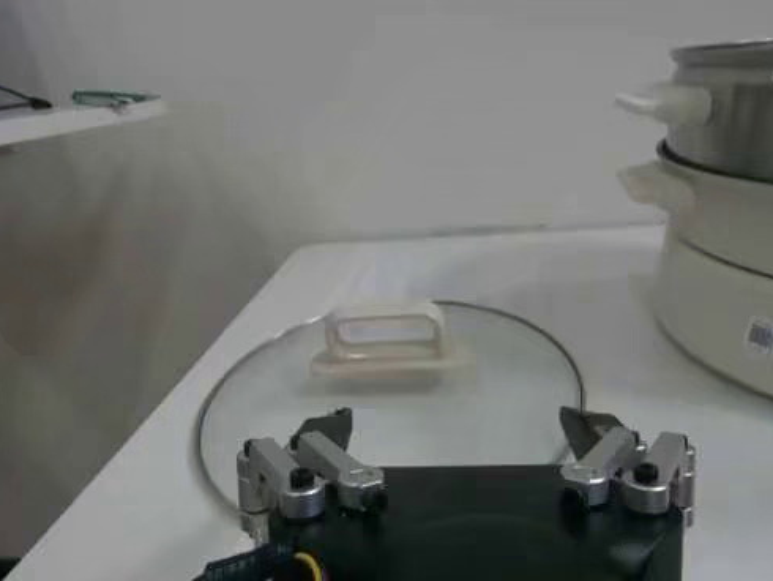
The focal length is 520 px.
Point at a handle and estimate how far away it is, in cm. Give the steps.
Location: (655, 188)
Edges: (651, 204), (664, 168)
Size in pixels = sqrt((664 - 651)**2 + (204 - 168)**2) = 38 px
Physical size ~ 2.9 cm
Depth = focal length * physical size / size in pixels = 520 * 2.9 / 38 = 39.7 cm
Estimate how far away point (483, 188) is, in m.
0.692
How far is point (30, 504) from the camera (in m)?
1.027
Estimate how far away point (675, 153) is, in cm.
36.8
